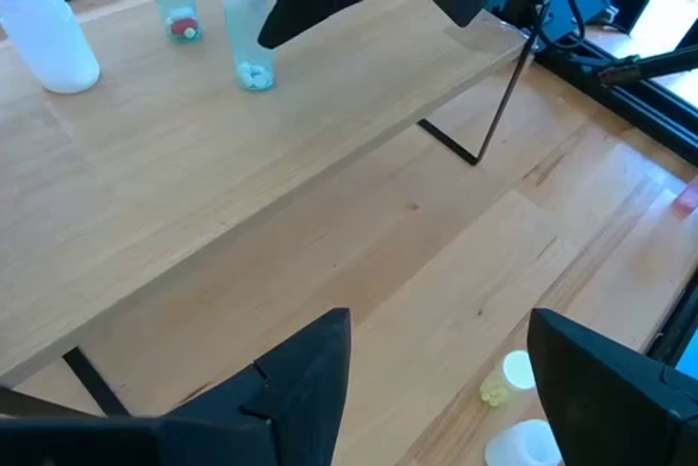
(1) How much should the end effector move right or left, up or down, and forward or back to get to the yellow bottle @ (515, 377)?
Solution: Right by 7.1 centimetres, down by 12.3 centimetres, forward by 15.9 centimetres
